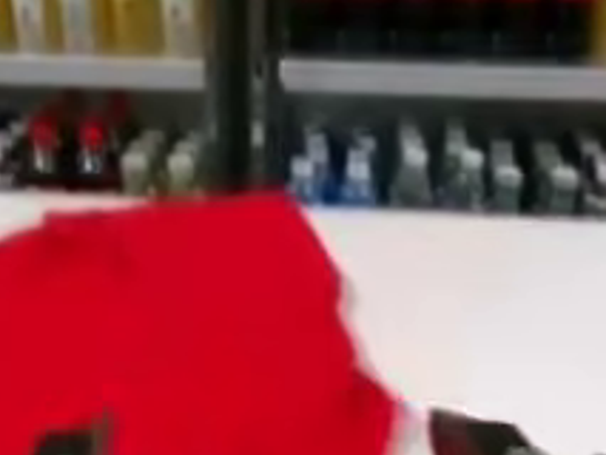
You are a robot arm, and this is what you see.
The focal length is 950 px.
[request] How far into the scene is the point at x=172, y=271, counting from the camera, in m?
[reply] The camera is 0.49 m from the point at x=172, y=271.
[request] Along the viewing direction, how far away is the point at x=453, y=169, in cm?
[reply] The point at x=453, y=169 sits about 141 cm away.
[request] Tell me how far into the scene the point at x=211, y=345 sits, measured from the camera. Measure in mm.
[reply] Somewhere near 426 mm.
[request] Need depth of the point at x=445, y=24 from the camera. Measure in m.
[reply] Maybe 1.34 m.
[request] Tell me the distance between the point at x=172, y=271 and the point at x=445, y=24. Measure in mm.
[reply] Estimated: 938 mm.
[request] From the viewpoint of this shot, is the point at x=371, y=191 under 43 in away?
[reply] No.
